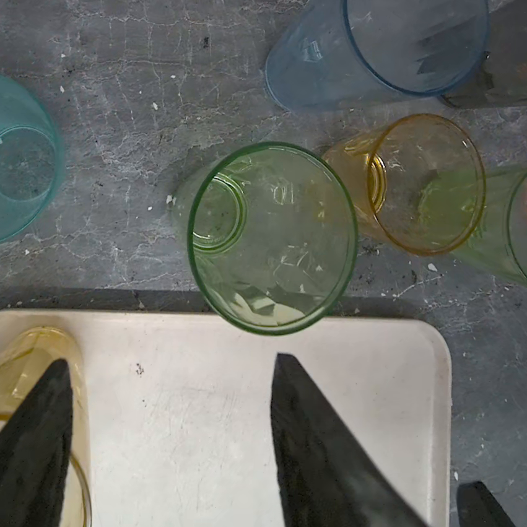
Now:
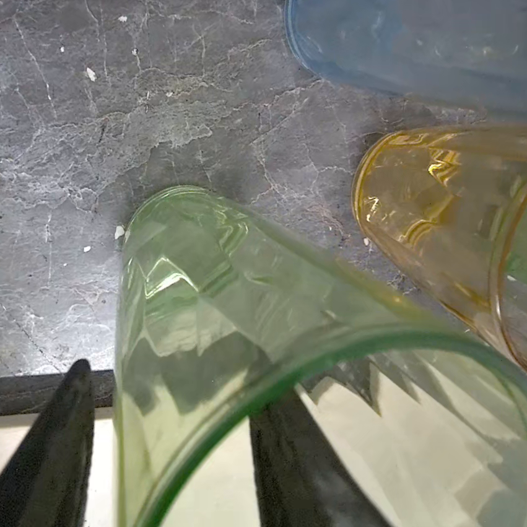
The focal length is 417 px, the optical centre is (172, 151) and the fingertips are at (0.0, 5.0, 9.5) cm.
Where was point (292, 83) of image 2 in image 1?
[271, 113]
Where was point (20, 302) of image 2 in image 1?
[109, 239]
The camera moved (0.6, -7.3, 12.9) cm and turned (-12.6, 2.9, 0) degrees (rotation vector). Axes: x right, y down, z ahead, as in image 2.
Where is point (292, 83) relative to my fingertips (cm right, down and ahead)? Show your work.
Match in image 1: (271, 113)
Lens distortion: small
Without the rotation = (271, 113) rotated by (12.6, -2.9, 0) degrees = (253, 18)
Parallax in y = 18 − 83 = -65 px
Pixels from centre = 18 − 151 = -133 px
Depth = (focal length × move down − pixels from centre × move ahead) ÷ parallax = (417 × (-7.3) − (-133) × 12.9) ÷ (-65) = (-3044.1 − (-1715.7)) ÷ (-65) = -1328.4 ÷ (-65) = 20.4 cm
Right of the camera ≈ 5.8 cm
Down from the camera ≈ -3.1 cm
Offset = (right, down, depth) − fingertips = (5.8, -3.1, 20.4) − (0.0, 5.0, 9.5) = (5.8, -8.1, 10.9) cm
Between the fingers? no
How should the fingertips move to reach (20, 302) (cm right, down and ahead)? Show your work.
Match in image 1: (109, 239)
Lens distortion: small
Without the rotation = (109, 239) rotated by (12.6, -2.9, 0) degrees = (89, 146)
Parallax in y = 146 − 302 = -156 px
Pixels from centre = 146 − 151 = -5 px
Depth = (focal length × move down − pixels from centre × move ahead) ÷ parallax = (417 × (-7.3) − (-5) × 12.9) ÷ (-156) = (-3044.1 − (-64.5)) ÷ (-156) = -2979.6 ÷ (-156) = 19.1 cm
Right of the camera ≈ -7.0 cm
Down from the camera ≈ 6.5 cm
Offset = (right, down, depth) − fingertips = (-7.0, 6.5, 19.1) − (0.0, 5.0, 9.5) = (-7.0, 1.5, 9.6) cm
Between the fingers? no
